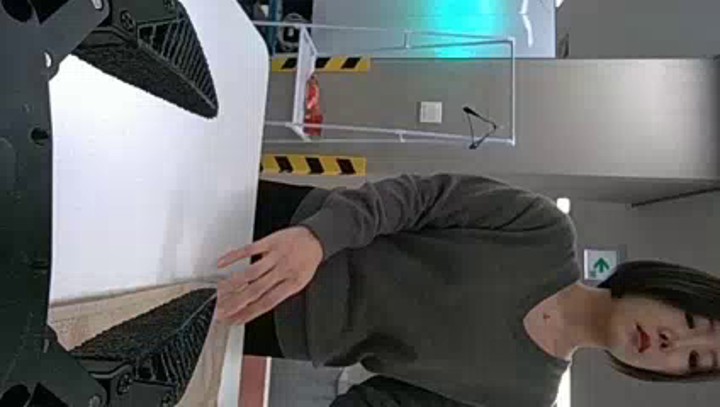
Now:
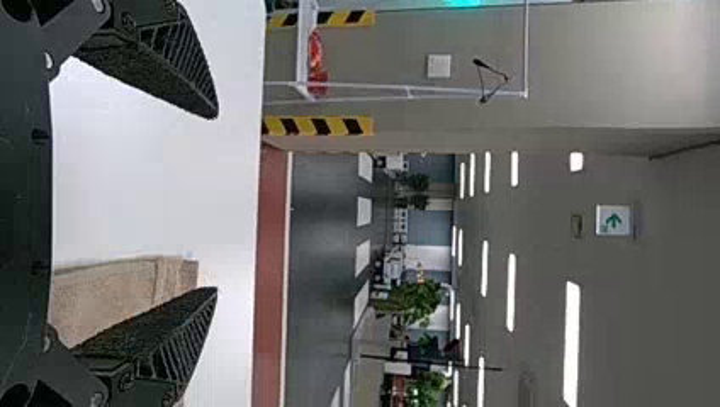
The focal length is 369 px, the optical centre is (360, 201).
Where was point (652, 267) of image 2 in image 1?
hidden
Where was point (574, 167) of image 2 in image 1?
[562, 211]
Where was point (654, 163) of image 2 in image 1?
[637, 210]
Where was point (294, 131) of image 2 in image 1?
[288, 169]
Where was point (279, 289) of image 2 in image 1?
hidden
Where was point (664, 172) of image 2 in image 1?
[647, 219]
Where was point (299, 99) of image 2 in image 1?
[295, 139]
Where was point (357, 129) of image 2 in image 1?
[350, 169]
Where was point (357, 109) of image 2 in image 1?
[351, 150]
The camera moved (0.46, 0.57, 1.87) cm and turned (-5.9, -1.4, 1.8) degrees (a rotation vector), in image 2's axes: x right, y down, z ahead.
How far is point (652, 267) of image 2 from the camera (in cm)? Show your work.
Match in image 1: hidden, so can't triangulate
Depth ≈ 253.7 cm
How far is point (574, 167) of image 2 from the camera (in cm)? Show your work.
Match in image 1: (562, 211)
Lens distortion: small
Corrected for the turn = (562, 211) rotated by (5.9, 1.4, -1.8) degrees = (574, 166)
Disparity in y = 166 - 167 = -1 px, too small to triangulate
Depth ≈ 382.1 cm
